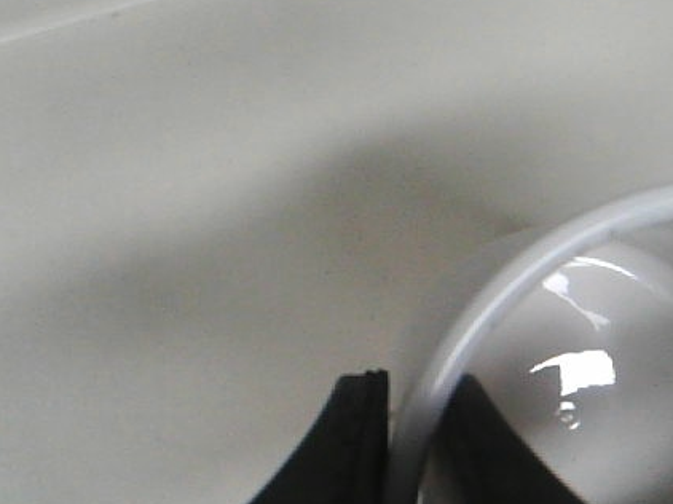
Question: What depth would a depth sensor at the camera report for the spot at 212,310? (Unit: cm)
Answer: 22.3 cm, roughly.

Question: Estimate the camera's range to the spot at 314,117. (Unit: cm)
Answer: Its depth is about 23.3 cm.

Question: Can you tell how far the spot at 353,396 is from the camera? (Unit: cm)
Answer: About 11.1 cm from the camera.

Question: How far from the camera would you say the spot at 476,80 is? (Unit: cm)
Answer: Roughly 24.0 cm.

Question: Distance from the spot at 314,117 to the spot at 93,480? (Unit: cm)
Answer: Straight line: 11.7 cm.

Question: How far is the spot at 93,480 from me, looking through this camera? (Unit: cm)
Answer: Approximately 21.4 cm.

